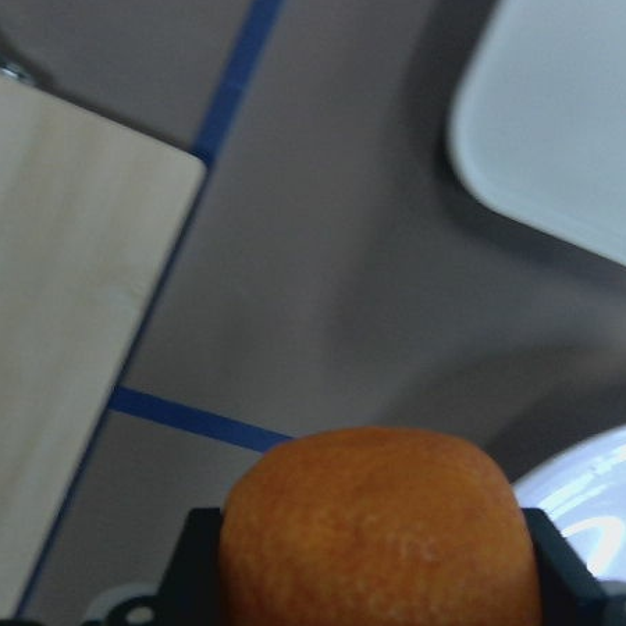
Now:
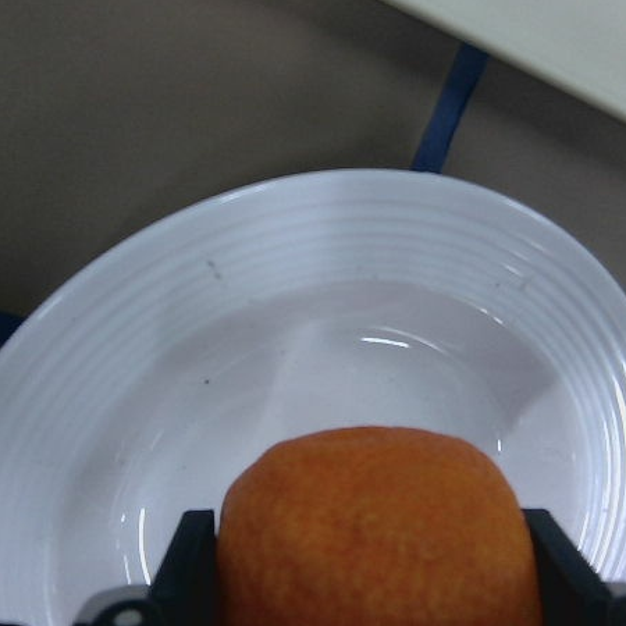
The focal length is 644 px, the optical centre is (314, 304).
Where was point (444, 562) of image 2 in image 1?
moved
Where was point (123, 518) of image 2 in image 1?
hidden
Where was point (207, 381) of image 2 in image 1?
hidden
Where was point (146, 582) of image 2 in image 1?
on the gripper
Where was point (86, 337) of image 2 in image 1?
hidden
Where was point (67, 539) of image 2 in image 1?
hidden
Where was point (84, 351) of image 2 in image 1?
hidden
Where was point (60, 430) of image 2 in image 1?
hidden
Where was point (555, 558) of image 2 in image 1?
on the gripper
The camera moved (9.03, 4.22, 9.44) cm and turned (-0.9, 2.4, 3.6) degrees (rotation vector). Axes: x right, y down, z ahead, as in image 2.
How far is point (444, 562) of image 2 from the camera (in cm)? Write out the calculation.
In image 1: it moved, so can't triangulate
Estimated depth ~ 12.1 cm
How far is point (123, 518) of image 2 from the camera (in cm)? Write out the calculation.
In image 1: hidden, so can't triangulate
Estimated depth ~ 18.5 cm
